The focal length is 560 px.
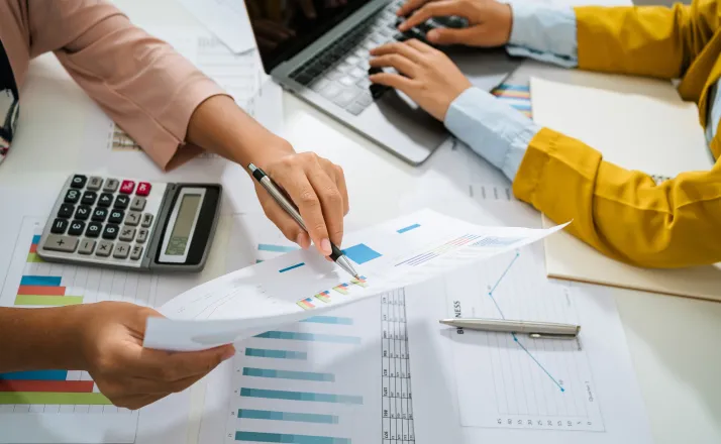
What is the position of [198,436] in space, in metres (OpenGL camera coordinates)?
(-0.15, -0.20, -0.52)

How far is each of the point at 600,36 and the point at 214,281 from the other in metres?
0.74

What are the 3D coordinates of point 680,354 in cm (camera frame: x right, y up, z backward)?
(36, -15, -62)

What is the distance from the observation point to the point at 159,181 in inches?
27.8

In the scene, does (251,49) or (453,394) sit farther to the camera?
(251,49)

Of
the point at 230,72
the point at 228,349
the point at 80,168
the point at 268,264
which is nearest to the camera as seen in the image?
the point at 228,349

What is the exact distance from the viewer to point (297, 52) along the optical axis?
2.81ft

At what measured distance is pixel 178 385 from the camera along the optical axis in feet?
1.57

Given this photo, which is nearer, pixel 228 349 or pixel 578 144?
pixel 228 349

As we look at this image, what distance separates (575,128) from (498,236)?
351mm

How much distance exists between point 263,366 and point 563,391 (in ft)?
1.03

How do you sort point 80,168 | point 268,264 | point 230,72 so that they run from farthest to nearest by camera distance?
point 230,72
point 80,168
point 268,264

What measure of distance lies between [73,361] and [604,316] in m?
0.56

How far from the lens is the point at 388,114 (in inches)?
32.0

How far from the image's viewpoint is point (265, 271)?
1.80 ft

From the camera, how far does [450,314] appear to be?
632 millimetres

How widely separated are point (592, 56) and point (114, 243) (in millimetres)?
773

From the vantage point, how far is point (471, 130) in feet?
2.55

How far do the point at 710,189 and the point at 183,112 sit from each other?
0.66 m

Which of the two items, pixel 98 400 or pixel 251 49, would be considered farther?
pixel 251 49

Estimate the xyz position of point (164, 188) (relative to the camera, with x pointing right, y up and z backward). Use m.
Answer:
(-0.24, 0.04, -0.67)

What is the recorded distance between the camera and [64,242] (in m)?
0.61

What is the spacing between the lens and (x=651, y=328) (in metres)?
0.64
